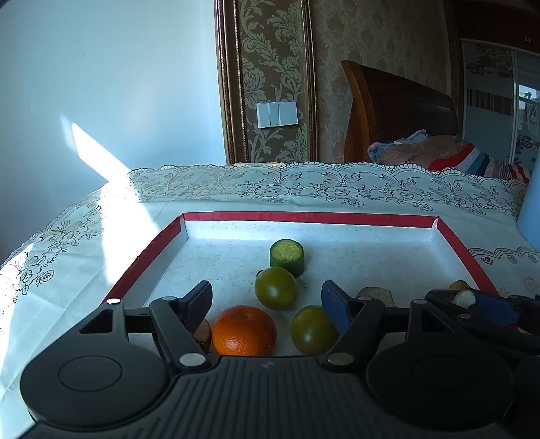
Looking at the green tomato, how wide is it, in cm?
3.4

Need to know the nearer one: the green tomato or the red-rimmed tray.
green tomato

